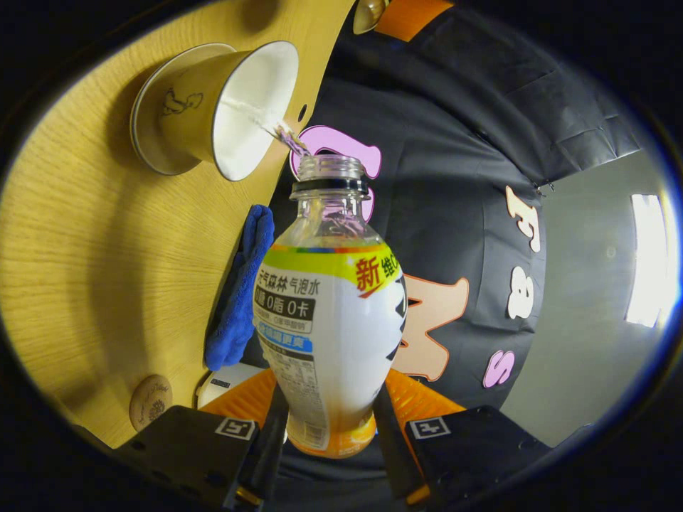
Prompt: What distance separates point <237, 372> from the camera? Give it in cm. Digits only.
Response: 35.4

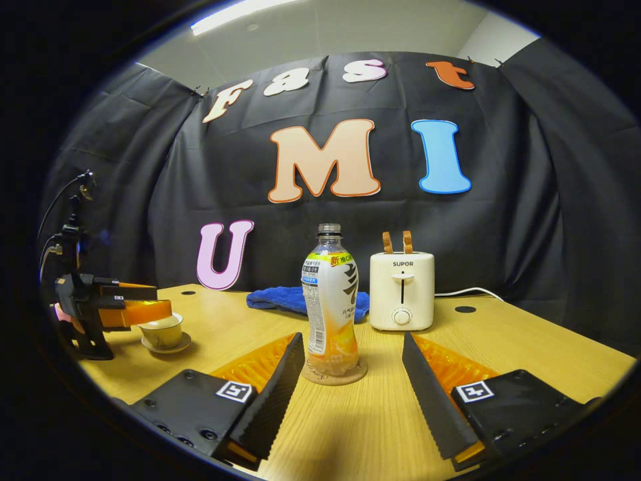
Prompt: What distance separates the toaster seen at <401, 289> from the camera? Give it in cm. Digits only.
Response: 35.9

